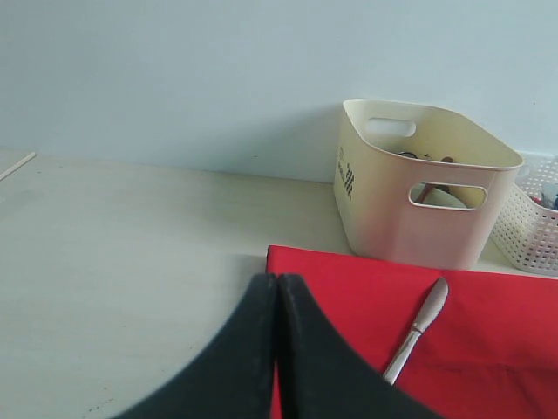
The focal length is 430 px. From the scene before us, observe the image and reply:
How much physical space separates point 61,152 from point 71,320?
36.6 cm

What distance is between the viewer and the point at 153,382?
332 millimetres

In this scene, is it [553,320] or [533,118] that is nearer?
[553,320]

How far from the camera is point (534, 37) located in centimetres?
56.5

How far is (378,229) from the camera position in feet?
1.543

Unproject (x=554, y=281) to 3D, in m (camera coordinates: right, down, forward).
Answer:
(0.315, 0.104, 0.494)

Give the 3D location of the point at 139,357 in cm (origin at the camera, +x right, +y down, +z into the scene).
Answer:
(-11.2, 13.6, 35.2)

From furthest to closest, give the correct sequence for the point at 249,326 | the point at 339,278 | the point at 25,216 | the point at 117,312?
the point at 25,216
the point at 339,278
the point at 117,312
the point at 249,326

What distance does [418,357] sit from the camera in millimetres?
371

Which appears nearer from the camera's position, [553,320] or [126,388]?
[126,388]

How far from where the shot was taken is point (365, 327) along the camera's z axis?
39.4 cm

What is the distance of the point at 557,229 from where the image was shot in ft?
1.614

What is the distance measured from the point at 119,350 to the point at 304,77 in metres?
0.411

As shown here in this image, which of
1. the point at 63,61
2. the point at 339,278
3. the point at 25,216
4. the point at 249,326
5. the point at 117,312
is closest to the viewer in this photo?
the point at 249,326

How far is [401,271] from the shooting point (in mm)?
474

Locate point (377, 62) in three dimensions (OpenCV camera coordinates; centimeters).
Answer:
(13.5, -17.3, 58.4)

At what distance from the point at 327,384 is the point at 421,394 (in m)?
0.319

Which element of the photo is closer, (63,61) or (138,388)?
(138,388)

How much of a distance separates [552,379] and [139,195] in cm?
50.0

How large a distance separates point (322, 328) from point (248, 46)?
53.9 centimetres

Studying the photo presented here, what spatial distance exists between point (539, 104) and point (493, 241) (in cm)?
20.7

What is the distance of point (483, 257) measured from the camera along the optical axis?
0.552 m

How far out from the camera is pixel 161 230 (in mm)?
519
